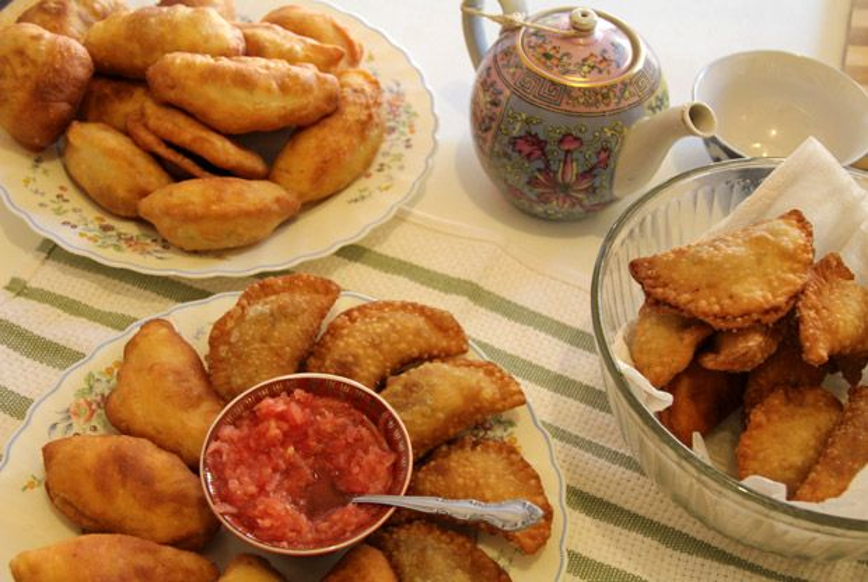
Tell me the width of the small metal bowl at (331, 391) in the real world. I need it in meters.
Best guess: 0.111 m.
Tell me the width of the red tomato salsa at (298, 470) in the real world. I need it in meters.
Best guess: 0.093 m.
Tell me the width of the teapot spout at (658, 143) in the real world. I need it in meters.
Best guess: 0.026 m.
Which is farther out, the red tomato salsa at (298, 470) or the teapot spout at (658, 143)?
The teapot spout, it's more distant.
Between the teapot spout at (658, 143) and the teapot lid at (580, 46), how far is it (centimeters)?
Straight line: 7.5 cm.
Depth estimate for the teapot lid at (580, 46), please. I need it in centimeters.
About 77.9 cm.
